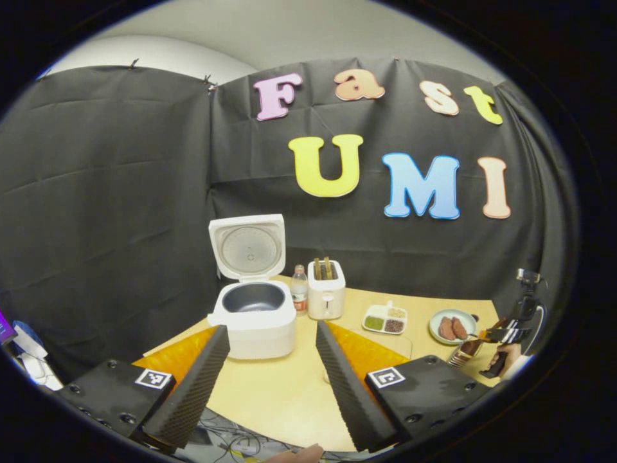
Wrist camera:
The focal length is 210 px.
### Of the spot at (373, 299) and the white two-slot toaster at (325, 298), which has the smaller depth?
The white two-slot toaster at (325, 298)

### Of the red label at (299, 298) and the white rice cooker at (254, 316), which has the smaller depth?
The white rice cooker

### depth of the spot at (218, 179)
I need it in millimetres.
Approximately 1246 millimetres

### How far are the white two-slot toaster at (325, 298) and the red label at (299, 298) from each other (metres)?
Approximately 0.121 metres

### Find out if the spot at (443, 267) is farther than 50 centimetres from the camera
Yes

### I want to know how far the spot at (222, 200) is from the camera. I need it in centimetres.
Approximately 126.1 centimetres

